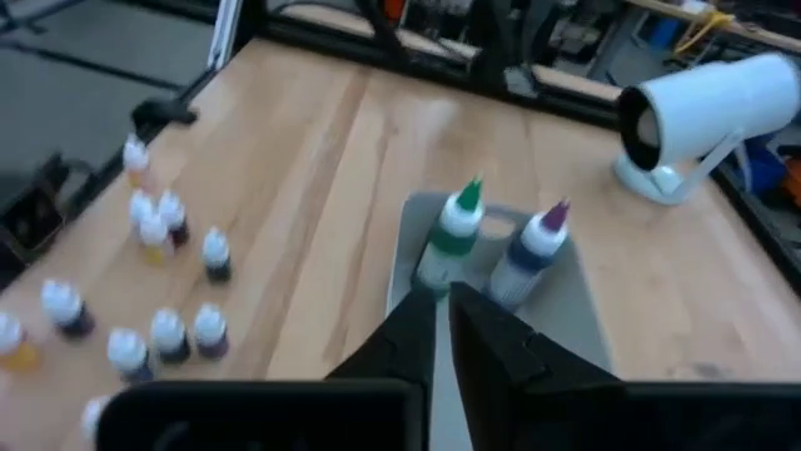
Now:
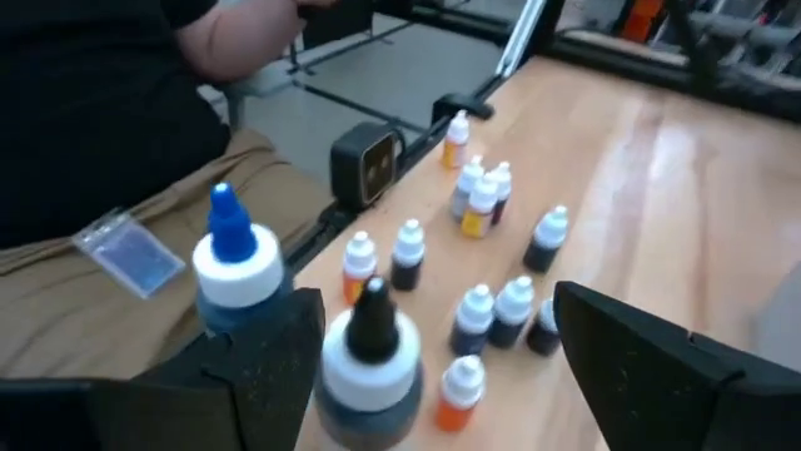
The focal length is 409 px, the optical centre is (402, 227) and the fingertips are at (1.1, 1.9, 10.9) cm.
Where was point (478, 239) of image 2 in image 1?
[165, 262]
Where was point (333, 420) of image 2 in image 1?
out of view
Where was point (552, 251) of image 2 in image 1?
[221, 267]
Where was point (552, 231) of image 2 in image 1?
[219, 249]
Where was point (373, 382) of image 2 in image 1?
out of view
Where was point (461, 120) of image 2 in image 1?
[136, 146]
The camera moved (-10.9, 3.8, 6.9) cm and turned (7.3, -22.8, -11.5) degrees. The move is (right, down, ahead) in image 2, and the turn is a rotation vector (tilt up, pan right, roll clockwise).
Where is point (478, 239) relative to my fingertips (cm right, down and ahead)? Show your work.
In image 1: (165, 262)
Lens distortion: small
With the camera's turn undone = (165, 262) rotated by (-7.3, 22.8, 11.5) degrees = (341, 280)
Shift in x = 341 − 478 = -137 px
Pixels from centre = 341 − 402 = -61 px
Depth = (focal length × move right − pixels from centre × move ahead) / shift = (409 × (-10.9) − (-61) × 6.9) / (-137) = (-4458.1 − (-420.9)) / (-137) = -4037.2 / (-137) = 29.5 cm
Right of the camera = (x − centre x) × depth / focal length = (478 − 402) × 29.5 / 409 = 5.5 cm
Down from the camera = (y − centre y) × depth / focal length = (239 − 227) × 29.5 / 409 = 0.9 cm
From the fingertips = (right, down, depth) − fingertips = (5.5, 0.9, 29.5) − (1.1, 1.9, 10.9) = (4.4, -1.0, 18.6) cm
Would closing now pinch that exact spot? no
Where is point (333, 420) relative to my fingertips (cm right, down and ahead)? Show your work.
In image 1: out of view, so can't triangulate
Depth by eye ≈ 11.9 cm
Right of the camera = (x − centre x) × depth / focal length = (333 − 402) × 11.9 / 409 = -2.0 cm
Down from the camera = (y − centre y) × depth / focal length = (420 − 227) × 11.9 / 409 = 5.6 cm
From the fingertips = (right, down, depth) − fingertips = (-2.0, 5.6, 11.9) − (1.1, 1.9, 10.9) = (-3.1, 3.7, 1.0) cm
Would closing now pinch that exact spot? no
